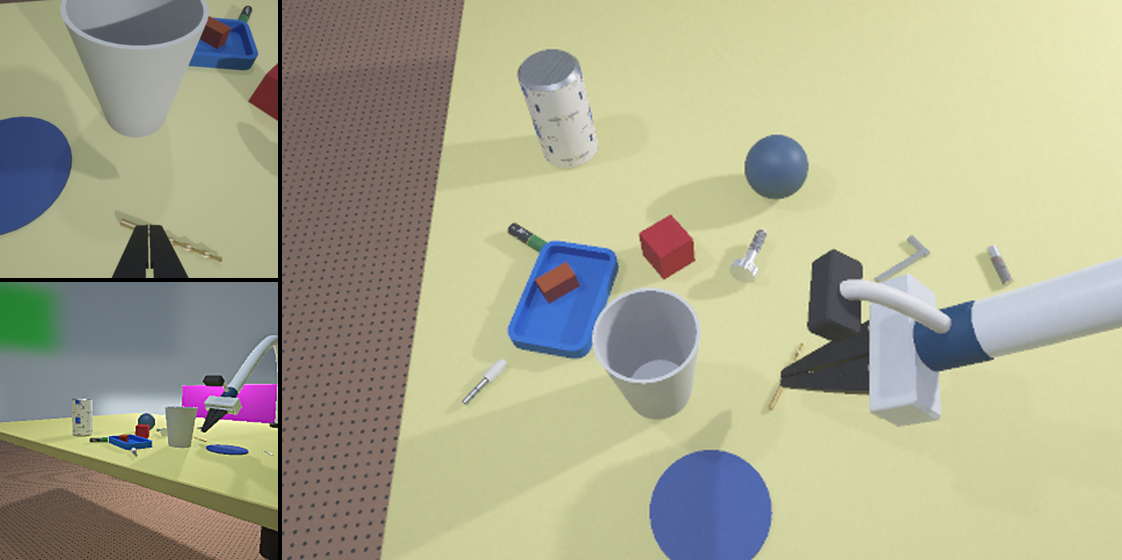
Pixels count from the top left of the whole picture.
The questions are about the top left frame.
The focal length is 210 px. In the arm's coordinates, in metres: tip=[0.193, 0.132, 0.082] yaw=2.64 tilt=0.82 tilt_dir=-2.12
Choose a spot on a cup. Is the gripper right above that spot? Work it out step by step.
Cup: at (135, 71)
Spot straight below the gripper: (147, 233)
Offset right in the picture ≈ -0.009 m
Offset up in the picture ≈ 0.071 m
Picture right, in the arm's axes = (cos(yaw), sin(yaw)) = (cos(2.64), sin(2.64)) = (-0.877, 0.481)
Picture up, in the arm's axes = (-sin(yaw), cos(yaw)) = (-0.481, -0.877)
Move = offset right * picture right + offset up * picture up = -0.009 * (-0.877, 0.481) + 0.071 * (-0.481, -0.877) = (-0.026, -0.067) m
New position = tip + move = (0.193, 0.132) + (-0.026, -0.067) = (0.167, 0.065) m
Length of the move = sqrt((-0.026)^2 + (-0.067)^2) = 0.072 m
Lined up (within 0.02 m)? 0.072 >= 0.02, so no
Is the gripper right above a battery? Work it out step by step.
Battery: at (245, 14)
Spot straight below the gripper: (147, 233)
Offset right in the picture ≈ 0.146 m
Offset up in the picture ≈ 0.279 m
Picture right, in the arm's axes = (cos(yaw), sin(yaw)) = (cos(2.64), sin(2.64)) = (-0.877, 0.481)
Picture up, in the arm's axes = (-sin(yaw), cos(yaw)) = (-0.481, -0.877)
Move = offset right * picture right + offset up * picture up = 0.146 * (-0.877, 0.481) + 0.279 * (-0.481, -0.877) = (-0.262, -0.174) m
New position = tip + move = (0.193, 0.132) + (-0.262, -0.174) = (-0.069, -0.042) m
Length of the move = sqrt((-0.262)^2 + (-0.174)^2) = 0.315 m
Lined up (within 0.02 m)? 0.315 >= 0.02, so no
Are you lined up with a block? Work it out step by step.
Block: at (215, 33)
Spot straight below the gripper: (147, 233)
Offset right in the picture ≈ 0.087 m
Offset up in the picture ≈ 0.220 m
Picture right, in the arm's axes = (cos(yaw), sin(yaw)) = (cos(2.64), sin(2.64)) = (-0.877, 0.481)
Picture up, in the arm's axes = (-sin(yaw), cos(yaw)) = (-0.481, -0.877)
Move = offset right * picture right + offset up * picture up = 0.087 * (-0.877, 0.481) + 0.220 * (-0.481, -0.877) = (-0.182, -0.151) m
New position = tip + move = (0.193, 0.132) + (-0.182, -0.151) = (0.011, -0.019) m
Length of the move = sqrt((-0.182)^2 + (-0.151)^2) = 0.236 m
Lined up (within 0.02 m)? 0.236 >= 0.02, so no
